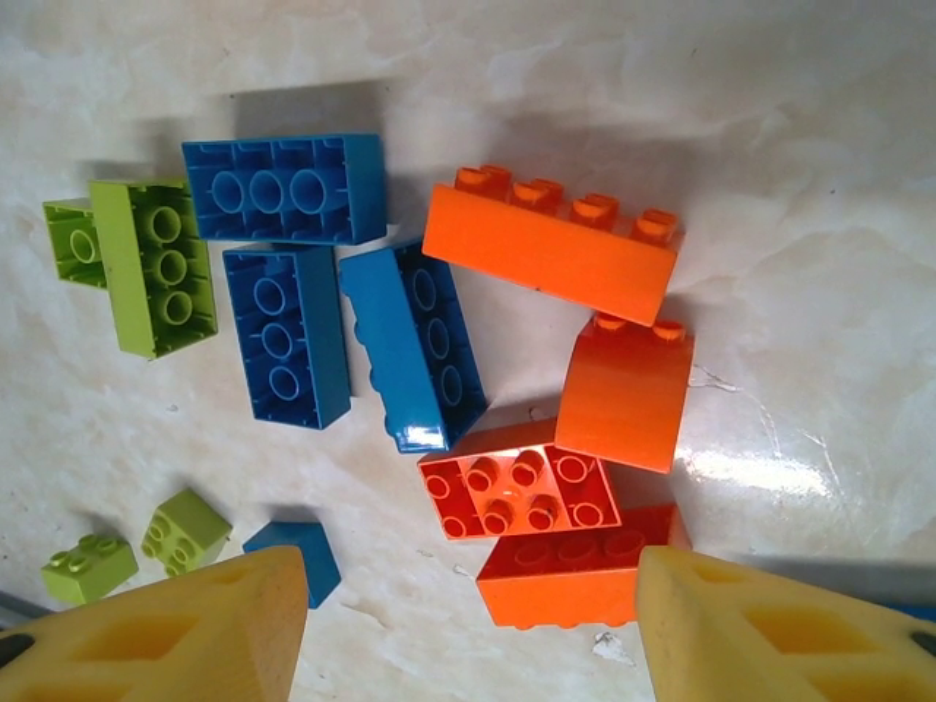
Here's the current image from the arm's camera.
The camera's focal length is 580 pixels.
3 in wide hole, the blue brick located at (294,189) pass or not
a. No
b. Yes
b.
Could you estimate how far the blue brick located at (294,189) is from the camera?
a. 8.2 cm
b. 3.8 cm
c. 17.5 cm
c.
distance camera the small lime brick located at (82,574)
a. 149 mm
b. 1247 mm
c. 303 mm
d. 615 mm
c.
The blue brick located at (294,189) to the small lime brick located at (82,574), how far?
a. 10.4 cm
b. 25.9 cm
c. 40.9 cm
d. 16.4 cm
b.
